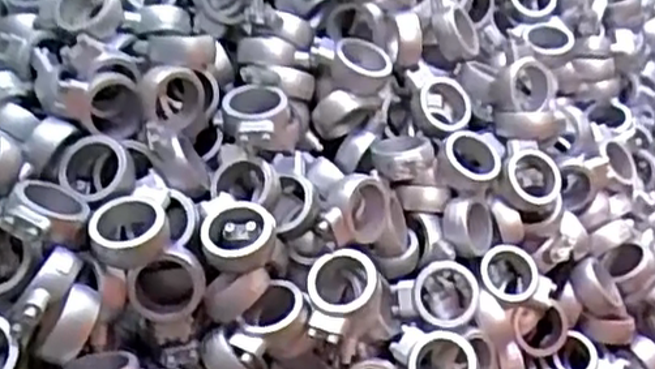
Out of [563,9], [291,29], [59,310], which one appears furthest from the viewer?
[563,9]

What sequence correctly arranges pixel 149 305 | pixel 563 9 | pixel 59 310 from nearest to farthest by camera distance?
1. pixel 59 310
2. pixel 149 305
3. pixel 563 9

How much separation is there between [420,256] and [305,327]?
0.072 m

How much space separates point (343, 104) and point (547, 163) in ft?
0.297

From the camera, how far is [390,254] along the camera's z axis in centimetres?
33.2

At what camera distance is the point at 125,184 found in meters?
0.297

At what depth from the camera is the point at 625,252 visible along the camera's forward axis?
1.223ft

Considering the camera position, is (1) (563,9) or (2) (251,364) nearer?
(2) (251,364)

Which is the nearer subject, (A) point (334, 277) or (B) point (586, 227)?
(A) point (334, 277)

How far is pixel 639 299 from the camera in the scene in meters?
0.370

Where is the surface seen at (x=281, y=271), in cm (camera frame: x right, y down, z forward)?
(-1.7, 3.2, 30.9)

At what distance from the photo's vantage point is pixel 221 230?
298 mm

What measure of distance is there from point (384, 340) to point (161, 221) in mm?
98

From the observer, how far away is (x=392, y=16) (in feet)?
1.148

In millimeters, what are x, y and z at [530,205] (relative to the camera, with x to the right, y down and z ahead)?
(85, 9, 346)

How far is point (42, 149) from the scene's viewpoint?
0.301 metres

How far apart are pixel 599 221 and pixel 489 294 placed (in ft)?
0.228

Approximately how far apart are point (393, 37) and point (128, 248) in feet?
0.490

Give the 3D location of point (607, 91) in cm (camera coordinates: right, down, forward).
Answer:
(14.4, -4.8, 42.4)

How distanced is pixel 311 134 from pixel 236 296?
8.4cm

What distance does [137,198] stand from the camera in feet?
0.952

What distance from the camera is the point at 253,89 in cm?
32.7
